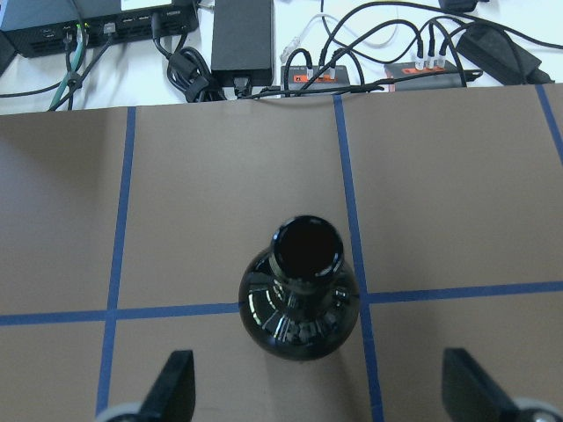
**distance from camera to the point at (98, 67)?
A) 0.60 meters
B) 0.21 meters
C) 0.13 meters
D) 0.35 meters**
A

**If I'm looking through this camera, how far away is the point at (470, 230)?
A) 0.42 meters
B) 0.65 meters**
A

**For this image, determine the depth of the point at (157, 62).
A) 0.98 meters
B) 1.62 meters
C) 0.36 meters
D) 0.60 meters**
D

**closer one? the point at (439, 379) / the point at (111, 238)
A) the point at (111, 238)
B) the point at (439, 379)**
B

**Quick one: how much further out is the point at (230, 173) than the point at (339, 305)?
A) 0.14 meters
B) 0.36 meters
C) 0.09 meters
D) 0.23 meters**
D

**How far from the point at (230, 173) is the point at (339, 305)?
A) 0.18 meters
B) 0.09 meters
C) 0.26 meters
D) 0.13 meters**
C

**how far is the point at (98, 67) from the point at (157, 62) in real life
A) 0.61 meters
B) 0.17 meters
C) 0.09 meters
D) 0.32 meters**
C

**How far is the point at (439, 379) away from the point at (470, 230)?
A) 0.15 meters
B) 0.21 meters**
A

